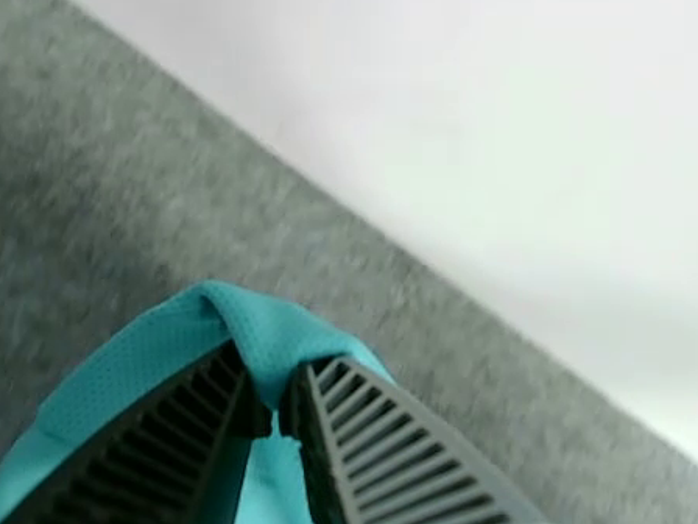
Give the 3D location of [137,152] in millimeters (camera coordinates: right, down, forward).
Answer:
(-87, -45, 285)

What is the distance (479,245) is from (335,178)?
7.3 centimetres

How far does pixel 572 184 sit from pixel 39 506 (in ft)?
0.84

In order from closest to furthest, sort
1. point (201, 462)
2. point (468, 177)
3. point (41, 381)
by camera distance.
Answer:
1. point (201, 462)
2. point (41, 381)
3. point (468, 177)

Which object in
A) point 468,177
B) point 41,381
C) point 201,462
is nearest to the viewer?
point 201,462

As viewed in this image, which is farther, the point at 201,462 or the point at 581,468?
the point at 581,468

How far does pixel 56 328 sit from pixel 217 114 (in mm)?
116

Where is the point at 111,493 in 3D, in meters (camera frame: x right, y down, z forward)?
(-0.029, 0.028, 0.087)

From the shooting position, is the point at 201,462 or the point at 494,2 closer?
the point at 201,462

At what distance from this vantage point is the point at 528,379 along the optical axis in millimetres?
336

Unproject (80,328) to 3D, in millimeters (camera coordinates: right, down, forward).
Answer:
(-98, 24, 254)

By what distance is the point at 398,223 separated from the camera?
329 mm

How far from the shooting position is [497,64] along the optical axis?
272mm

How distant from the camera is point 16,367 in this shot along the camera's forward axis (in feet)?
0.79

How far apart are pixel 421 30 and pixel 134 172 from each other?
12.7cm

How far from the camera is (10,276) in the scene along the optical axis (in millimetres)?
248

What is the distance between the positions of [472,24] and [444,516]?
0.712 feet

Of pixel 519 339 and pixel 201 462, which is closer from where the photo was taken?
pixel 201 462

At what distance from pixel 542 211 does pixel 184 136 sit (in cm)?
15.7

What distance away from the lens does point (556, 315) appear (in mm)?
343

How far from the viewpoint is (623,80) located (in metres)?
0.26

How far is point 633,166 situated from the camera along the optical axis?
281 mm

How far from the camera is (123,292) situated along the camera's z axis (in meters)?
0.27
